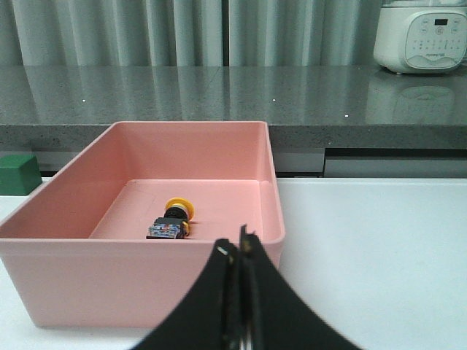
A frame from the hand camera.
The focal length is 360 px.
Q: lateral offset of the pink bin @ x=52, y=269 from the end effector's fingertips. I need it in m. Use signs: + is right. -0.150
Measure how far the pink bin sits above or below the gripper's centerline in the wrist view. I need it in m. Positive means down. 0.111
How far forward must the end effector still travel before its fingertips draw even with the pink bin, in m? 0.148
